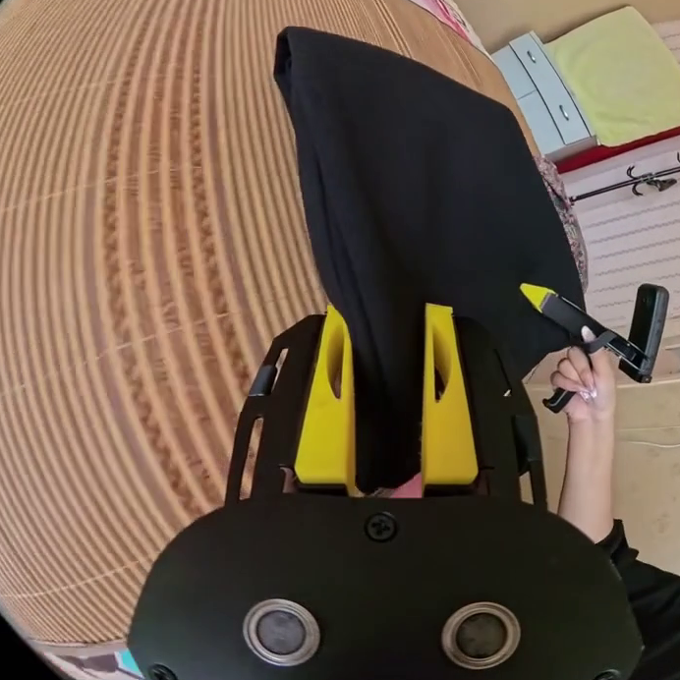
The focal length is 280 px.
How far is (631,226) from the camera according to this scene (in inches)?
52.58

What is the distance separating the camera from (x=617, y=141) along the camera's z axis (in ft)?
3.134

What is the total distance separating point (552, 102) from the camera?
3.527 feet

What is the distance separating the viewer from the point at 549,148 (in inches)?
49.38

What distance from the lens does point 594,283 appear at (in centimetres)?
179.3

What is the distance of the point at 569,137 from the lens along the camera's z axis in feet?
3.660

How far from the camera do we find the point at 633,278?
1485mm
